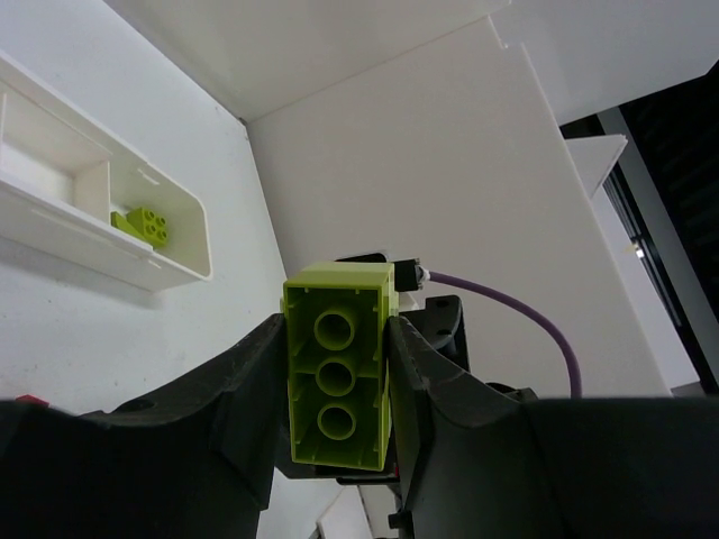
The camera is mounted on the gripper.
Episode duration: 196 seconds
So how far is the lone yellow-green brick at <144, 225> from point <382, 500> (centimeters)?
Approximately 61.7cm.
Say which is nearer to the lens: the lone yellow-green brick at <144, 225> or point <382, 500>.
The lone yellow-green brick at <144, 225>.
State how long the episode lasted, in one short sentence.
The episode lasted 196 seconds.
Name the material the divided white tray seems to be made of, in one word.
Plastic
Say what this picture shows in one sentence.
A black gripper holds a yellow-green toy brick above a white surface, with a white compartmented tray off to the left.
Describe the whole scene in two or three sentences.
Two black gripper fingers hold a yellow-green toy brick with its hollow underside, showing three round tubes, facing the camera. To the left, a white divided tray on a white surface has yellow-green brick pieces in one compartment. Behind the gripper are pale panels, a purple cable and a dark area at the right edge.
